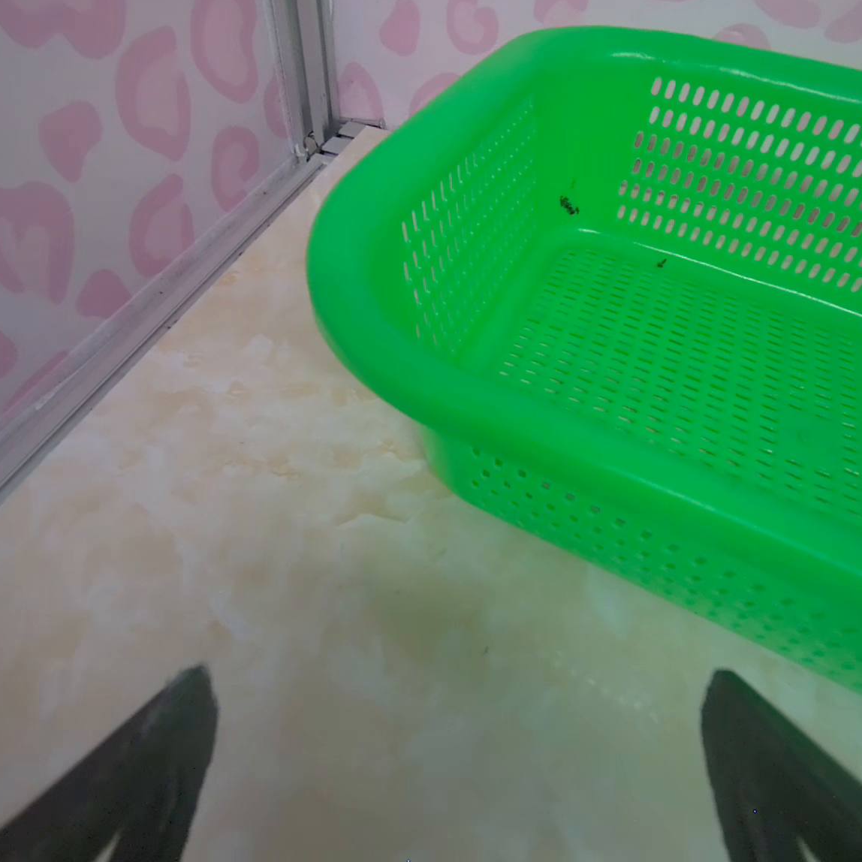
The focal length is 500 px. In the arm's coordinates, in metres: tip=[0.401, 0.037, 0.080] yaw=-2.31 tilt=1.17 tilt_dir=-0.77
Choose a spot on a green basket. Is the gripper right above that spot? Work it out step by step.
Green basket: pixel (769, 315)
Where the gripper would land: (432, 765)
Offset right in the picture ≈ 0.181 m
Offset up in the picture ≈ 0.192 m
Picture right, in the arm's axes = (cos(yaw), sin(yaw)) = (cos(-2.31), sin(-2.31)) = (-0.674, -0.739)
Picture up, in the arm's axes = (-sin(yaw), cos(yaw)) = (0.739, -0.674)
Move = offset right × picture right + offset up × picture up = 0.181 × (-0.674, -0.739) + 0.192 × (0.739, -0.674) = (0.020, -0.263) m
Target = tip + move = (0.401, 0.037) + (0.020, -0.263) = (0.421, -0.226) m
Distance to move = √(0.020² + (-0.263)²) = 0.264 m
Lined up (within 0.02 m)? 0.264 ≥ 0.02, so no
